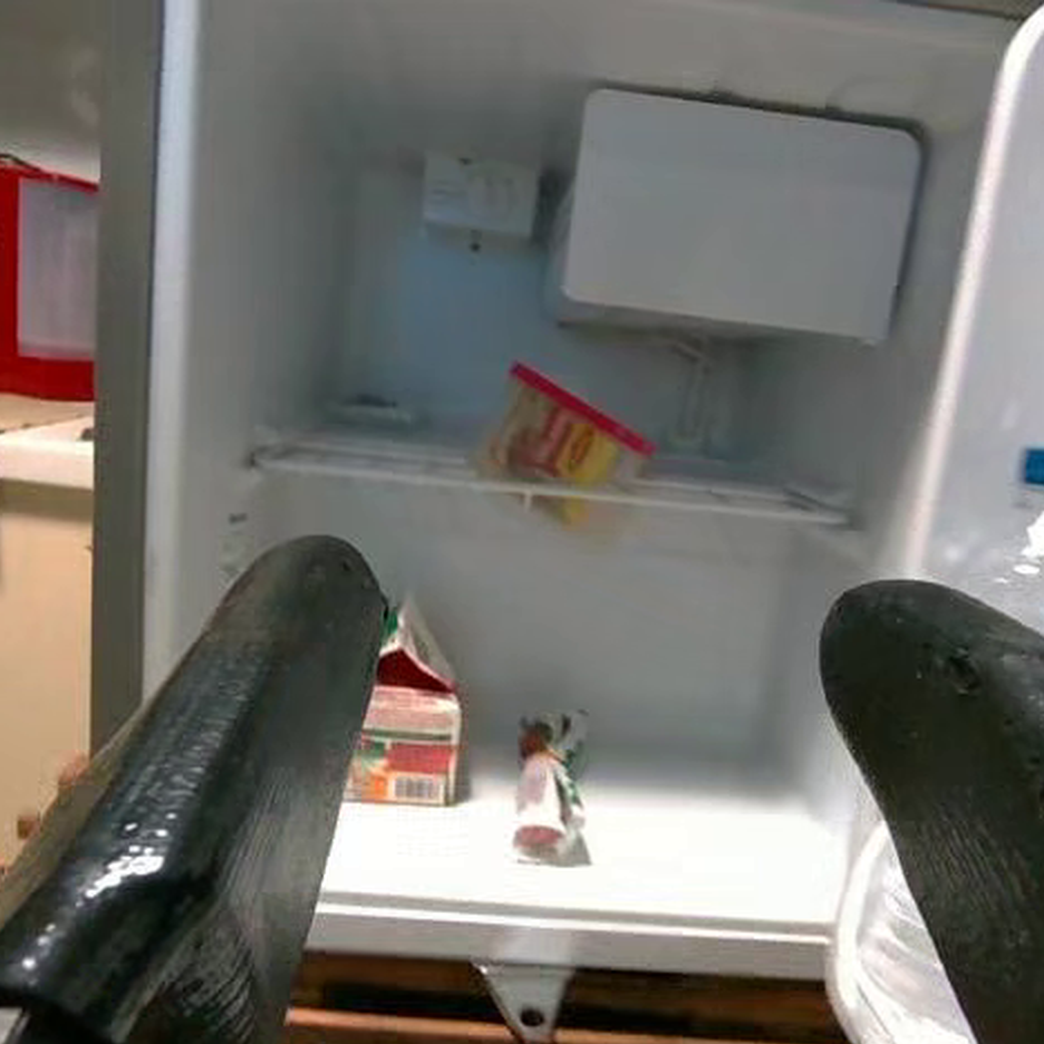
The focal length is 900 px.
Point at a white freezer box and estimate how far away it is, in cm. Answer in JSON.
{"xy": [728, 215], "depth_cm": 44.5}
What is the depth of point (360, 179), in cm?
61.8
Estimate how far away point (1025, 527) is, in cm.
27.7
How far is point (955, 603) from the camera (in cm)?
8.4
